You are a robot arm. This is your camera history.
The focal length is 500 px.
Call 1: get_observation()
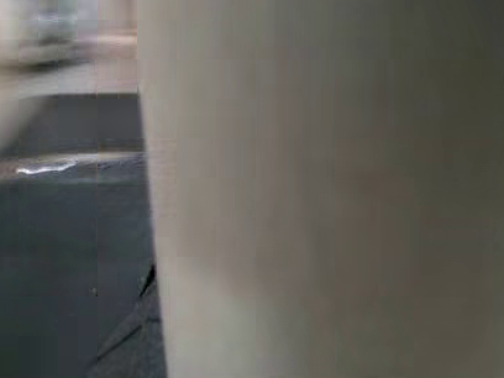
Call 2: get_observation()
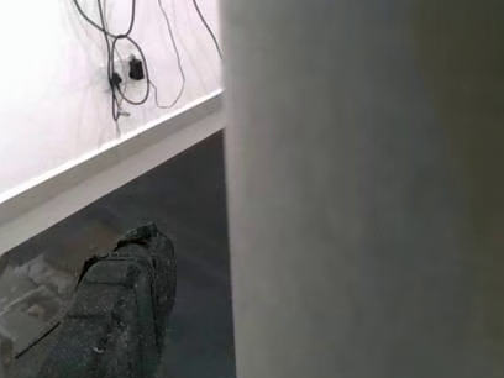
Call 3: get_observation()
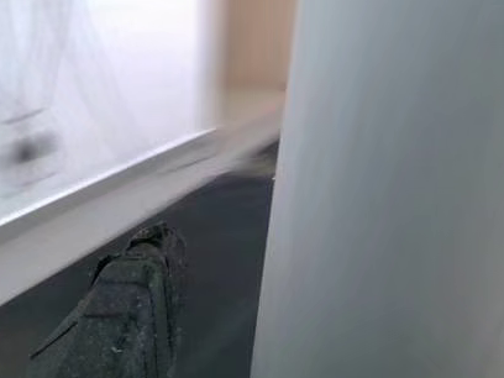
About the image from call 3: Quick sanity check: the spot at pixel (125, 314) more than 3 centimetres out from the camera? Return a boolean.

true

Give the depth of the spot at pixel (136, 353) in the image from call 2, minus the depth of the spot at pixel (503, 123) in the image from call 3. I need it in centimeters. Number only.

2.8

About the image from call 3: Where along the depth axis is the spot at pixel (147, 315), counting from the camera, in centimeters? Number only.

7.4

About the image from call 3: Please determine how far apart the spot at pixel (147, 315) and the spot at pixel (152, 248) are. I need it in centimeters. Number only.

1.7

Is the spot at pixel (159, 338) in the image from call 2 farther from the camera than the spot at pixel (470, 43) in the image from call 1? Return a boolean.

true

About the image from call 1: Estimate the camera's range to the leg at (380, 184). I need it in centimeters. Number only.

4.6

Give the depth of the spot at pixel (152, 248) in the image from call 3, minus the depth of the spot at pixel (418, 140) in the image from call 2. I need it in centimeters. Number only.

4.7

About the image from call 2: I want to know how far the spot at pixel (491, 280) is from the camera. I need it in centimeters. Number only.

4.8

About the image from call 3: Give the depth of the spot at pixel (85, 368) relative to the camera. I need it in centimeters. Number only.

6.3

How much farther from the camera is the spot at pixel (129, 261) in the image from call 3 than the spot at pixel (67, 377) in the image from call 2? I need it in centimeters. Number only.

2.2

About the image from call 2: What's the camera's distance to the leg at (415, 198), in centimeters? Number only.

4.5

